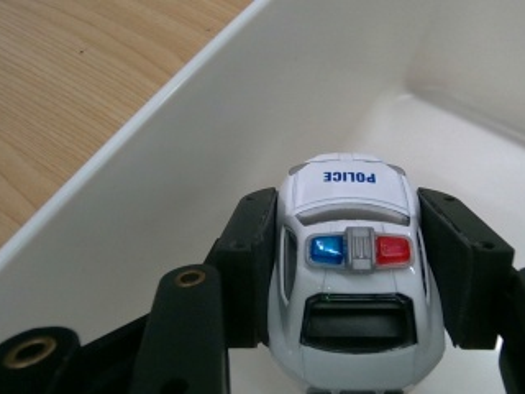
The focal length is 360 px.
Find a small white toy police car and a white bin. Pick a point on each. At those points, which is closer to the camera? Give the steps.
Small white toy police car: at (355, 263), depth ≈ 7.5 cm
White bin: at (494, 105), depth ≈ 16.6 cm
Compare the depths: 7.5 < 16.6
Closer to the camera: small white toy police car
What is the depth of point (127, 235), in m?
0.085
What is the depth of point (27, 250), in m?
0.067
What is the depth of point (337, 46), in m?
0.120
